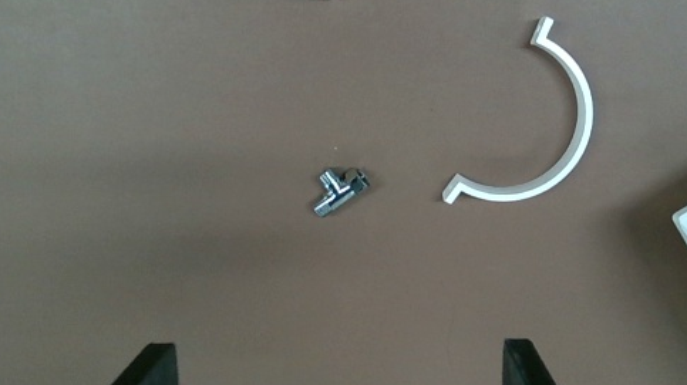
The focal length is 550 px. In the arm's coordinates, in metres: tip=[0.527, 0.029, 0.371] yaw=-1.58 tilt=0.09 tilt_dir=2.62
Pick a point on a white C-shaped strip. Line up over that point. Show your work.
White C-shaped strip: at (461, 185)
Where the gripper would land: (385, 144)
Gap right in the picture ≈ 0.071 m
Gap up in the picture ≈ -0.038 m
Picture right, in the arm's axes = (cos(yaw), sin(yaw)) = (cos(-1.58), sin(-1.58)) = (-0.009, -1.000)
Picture up, in the arm's axes = (-sin(yaw), cos(yaw)) = (1.000, -0.009)
Move = gap right * picture right + gap up * picture up = 0.071 * (-0.009, -1.000) + (-0.038) * (1.000, -0.009) = (-0.039, -0.071) m
Target = tip + move = (0.527, 0.029) + (-0.039, -0.071) = (0.488, -0.042) m
Length of the move = sqrt((-0.039)^2 + (-0.071)^2) = 0.081 m
Already lined up (within 0.02 m)? 0.081 >= 0.02, so no
